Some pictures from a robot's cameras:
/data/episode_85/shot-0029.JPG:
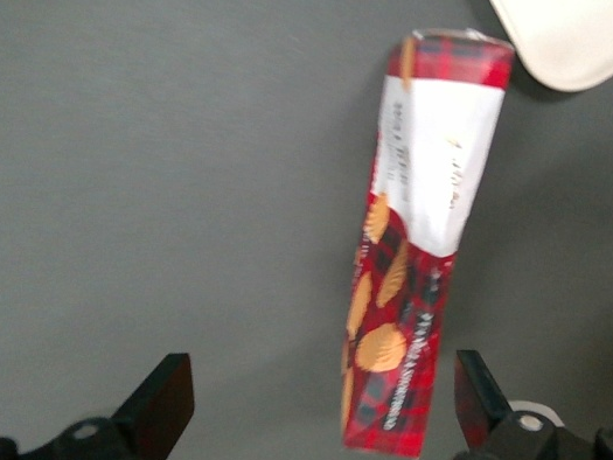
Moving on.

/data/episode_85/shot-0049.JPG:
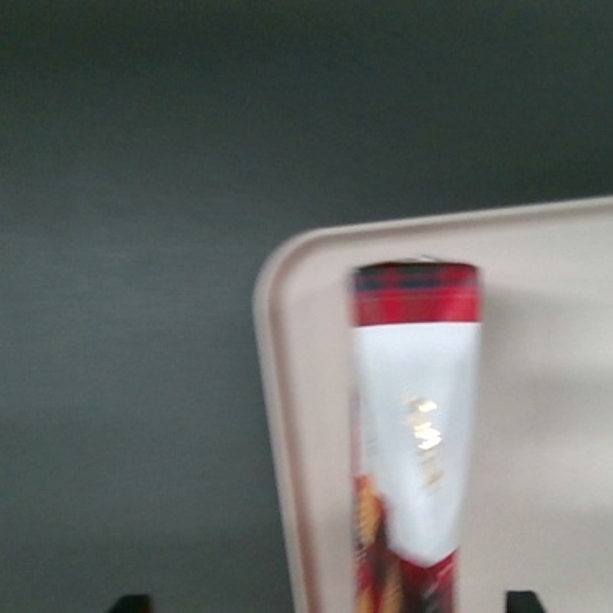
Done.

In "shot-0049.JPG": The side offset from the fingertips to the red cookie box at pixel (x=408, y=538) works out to 2.4 centimetres right.
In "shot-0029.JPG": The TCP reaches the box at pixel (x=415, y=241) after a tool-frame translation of 4.0 centimetres right, 3.2 centimetres up and 4.4 centimetres forward.
